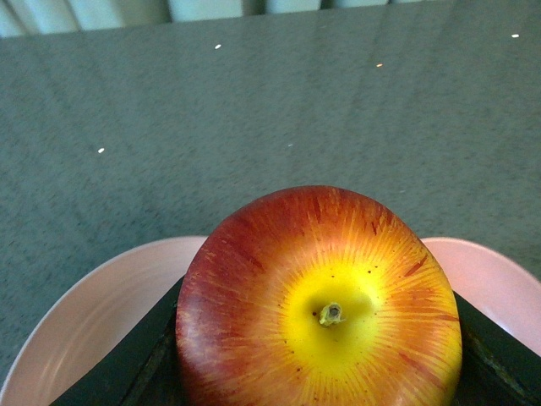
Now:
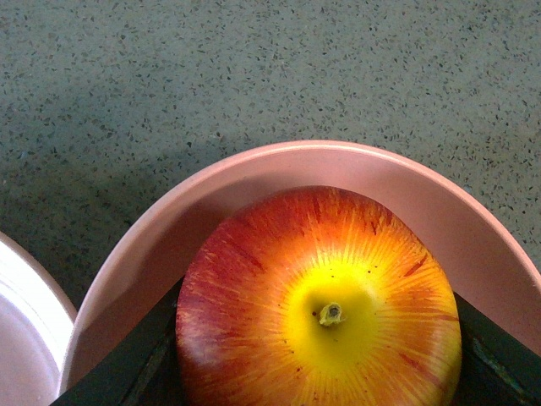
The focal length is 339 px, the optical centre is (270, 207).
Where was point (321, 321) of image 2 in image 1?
moved
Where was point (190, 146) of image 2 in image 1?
hidden
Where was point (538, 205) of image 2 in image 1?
out of view
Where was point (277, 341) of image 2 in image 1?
moved
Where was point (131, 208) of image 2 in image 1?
hidden
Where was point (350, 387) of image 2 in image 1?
moved
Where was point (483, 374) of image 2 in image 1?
on the gripper
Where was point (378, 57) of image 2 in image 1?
[457, 191]
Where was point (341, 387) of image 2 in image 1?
moved
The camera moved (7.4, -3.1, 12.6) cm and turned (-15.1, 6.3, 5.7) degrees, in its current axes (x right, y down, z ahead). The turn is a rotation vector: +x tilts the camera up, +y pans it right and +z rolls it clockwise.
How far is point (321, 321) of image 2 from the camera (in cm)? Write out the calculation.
Match in image 1: it moved, so can't triangulate
Depth by eye ~ 7.0 cm
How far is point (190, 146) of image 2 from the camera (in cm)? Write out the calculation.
Match in image 1: hidden, so can't triangulate
Depth by eye ~ 15.9 cm
